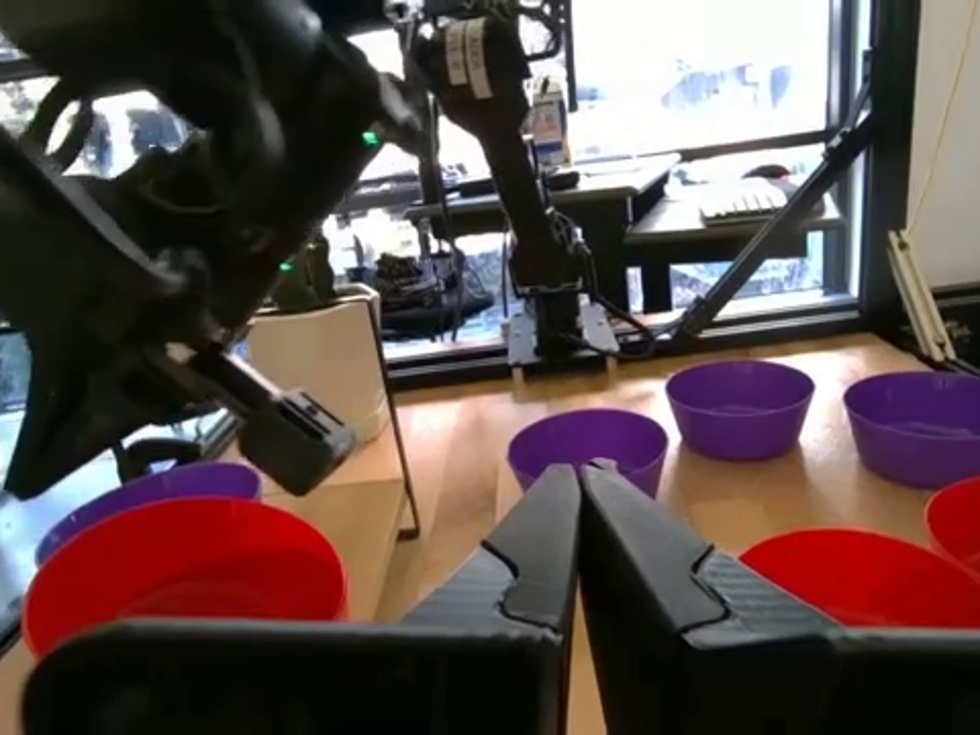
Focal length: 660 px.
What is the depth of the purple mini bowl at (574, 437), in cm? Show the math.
Real span: about 11.9 cm
Edges: (509, 445), (664, 455)
Apparent span = sqrt((664 - 509)^2 + (455 - 445)^2) = 155 px
Depth = focal length * real span / apparent span = 660 * 11.9 / 155 = 50.7 cm
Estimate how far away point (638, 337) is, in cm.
76.8
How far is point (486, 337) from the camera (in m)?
0.860
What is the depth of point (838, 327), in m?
0.744
